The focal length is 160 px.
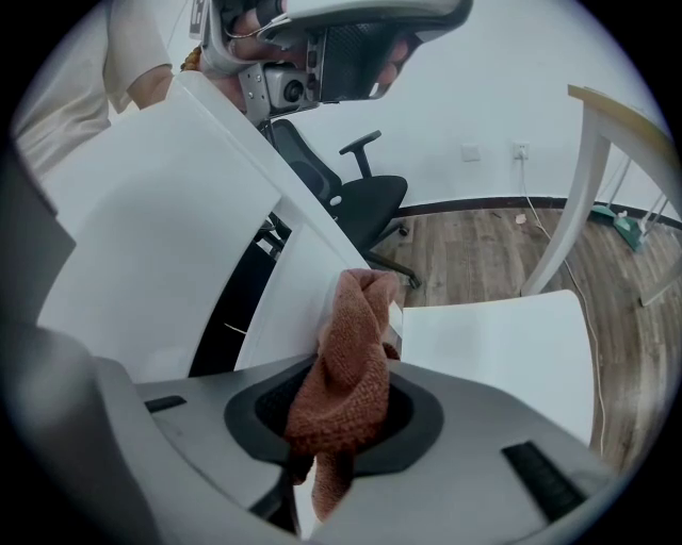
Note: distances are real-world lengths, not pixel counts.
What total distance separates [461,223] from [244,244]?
1.091 metres

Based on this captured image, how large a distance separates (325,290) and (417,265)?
32.11 inches

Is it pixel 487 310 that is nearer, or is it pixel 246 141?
pixel 246 141

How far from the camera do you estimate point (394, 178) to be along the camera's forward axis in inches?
22.51

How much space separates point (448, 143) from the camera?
57.5 cm

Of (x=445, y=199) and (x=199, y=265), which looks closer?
(x=199, y=265)

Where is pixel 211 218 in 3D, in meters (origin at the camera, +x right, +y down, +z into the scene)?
(-0.066, -0.028, 0.067)

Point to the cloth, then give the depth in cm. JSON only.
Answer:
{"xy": [351, 351], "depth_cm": 8.4}

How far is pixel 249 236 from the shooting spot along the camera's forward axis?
0.276 feet

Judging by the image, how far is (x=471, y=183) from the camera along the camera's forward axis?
0.684 m

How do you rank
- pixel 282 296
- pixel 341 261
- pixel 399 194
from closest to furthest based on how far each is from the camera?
pixel 282 296 < pixel 341 261 < pixel 399 194

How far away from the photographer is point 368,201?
1.977 feet

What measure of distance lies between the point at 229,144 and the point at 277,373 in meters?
0.136

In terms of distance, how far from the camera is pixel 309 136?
2.515ft

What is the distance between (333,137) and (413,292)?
37.05 inches

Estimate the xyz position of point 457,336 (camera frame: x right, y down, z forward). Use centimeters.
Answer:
(21.8, 11.9, 24.9)

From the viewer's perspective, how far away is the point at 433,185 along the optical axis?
2.612 feet

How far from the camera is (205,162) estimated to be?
0.204 feet
